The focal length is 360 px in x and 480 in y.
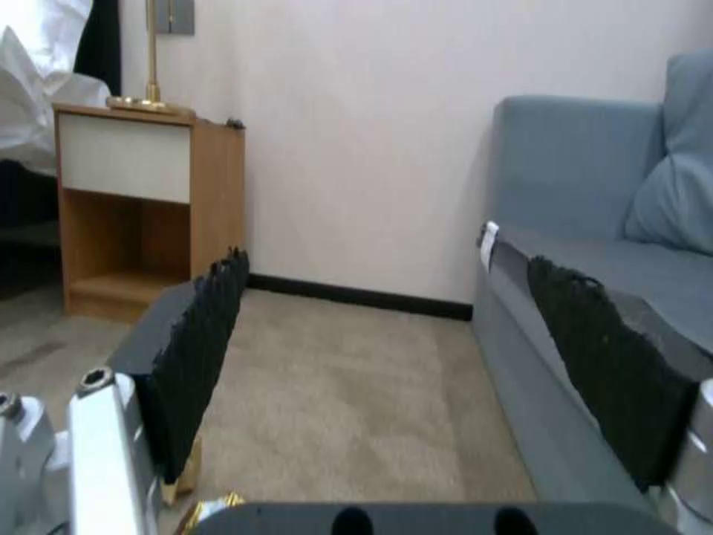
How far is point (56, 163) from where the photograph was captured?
97.9 cm

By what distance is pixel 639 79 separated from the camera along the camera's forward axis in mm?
1147

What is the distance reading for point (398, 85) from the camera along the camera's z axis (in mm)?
1247

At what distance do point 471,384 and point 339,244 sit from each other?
0.604 m

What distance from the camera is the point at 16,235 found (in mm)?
1413

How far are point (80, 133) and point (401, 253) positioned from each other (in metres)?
0.990

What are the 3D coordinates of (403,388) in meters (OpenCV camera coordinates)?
(0.115, 0.224, 0.911)

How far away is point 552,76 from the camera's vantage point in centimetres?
118.0

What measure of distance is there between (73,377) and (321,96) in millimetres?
944

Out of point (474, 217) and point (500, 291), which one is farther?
point (474, 217)

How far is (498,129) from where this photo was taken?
3.686 ft

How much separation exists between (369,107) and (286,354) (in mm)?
698

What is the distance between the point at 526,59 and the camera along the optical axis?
1.185 metres

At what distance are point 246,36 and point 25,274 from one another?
1.015 meters

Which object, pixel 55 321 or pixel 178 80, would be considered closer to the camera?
pixel 55 321

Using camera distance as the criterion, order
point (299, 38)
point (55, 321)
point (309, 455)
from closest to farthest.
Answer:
1. point (309, 455)
2. point (55, 321)
3. point (299, 38)

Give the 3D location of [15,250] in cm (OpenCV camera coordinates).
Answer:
(-137.6, -5.6, 145.4)

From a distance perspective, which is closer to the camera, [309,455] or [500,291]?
[309,455]

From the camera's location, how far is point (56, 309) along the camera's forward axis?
1.065 meters

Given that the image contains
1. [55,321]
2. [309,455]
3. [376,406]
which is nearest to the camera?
[309,455]

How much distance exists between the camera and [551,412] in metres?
0.573

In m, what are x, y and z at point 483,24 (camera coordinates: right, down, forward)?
(0.414, -0.601, 1.190)

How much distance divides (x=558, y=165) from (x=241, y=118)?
1058 millimetres
